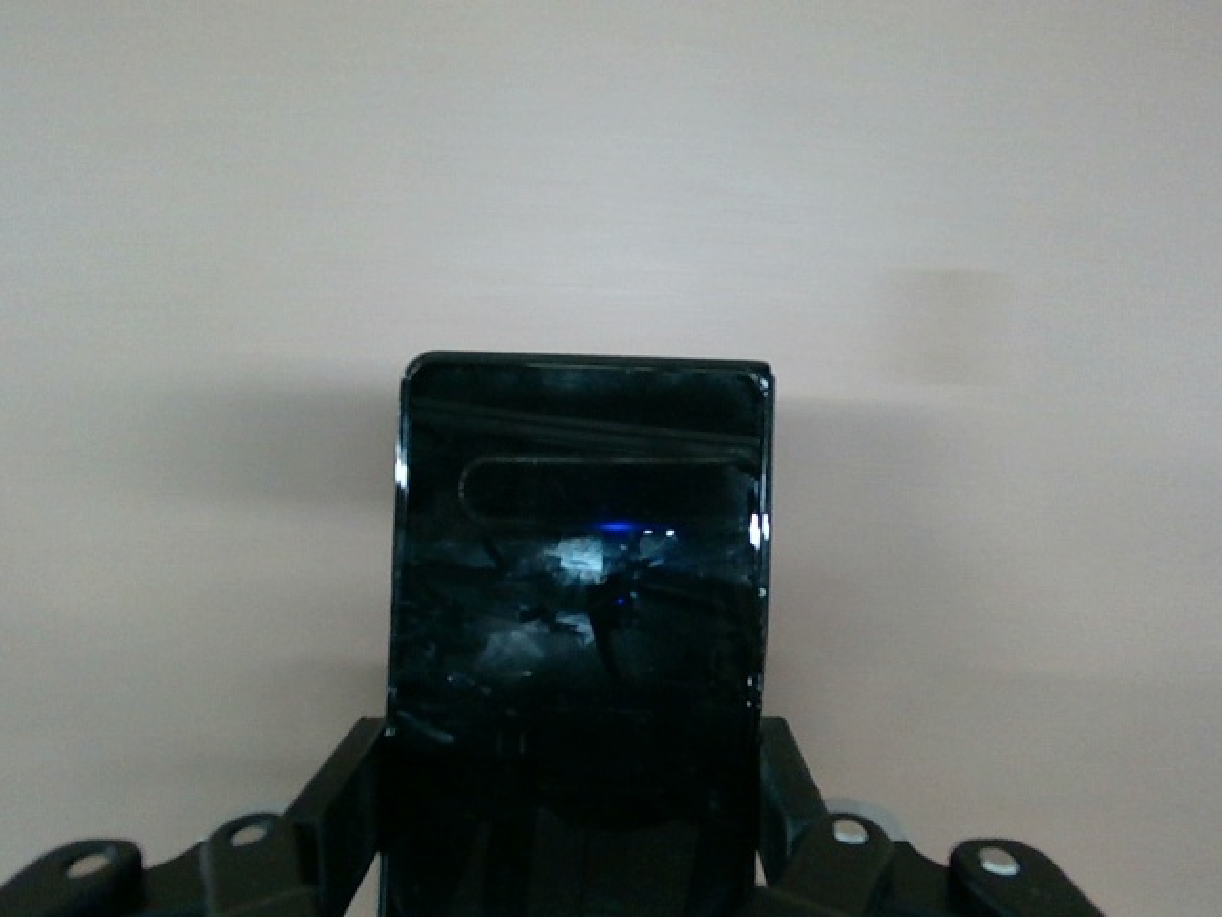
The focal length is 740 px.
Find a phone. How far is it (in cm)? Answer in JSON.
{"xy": [579, 597], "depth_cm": 13.2}
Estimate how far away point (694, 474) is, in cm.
13.2
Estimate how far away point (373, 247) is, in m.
0.18
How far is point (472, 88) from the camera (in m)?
0.18
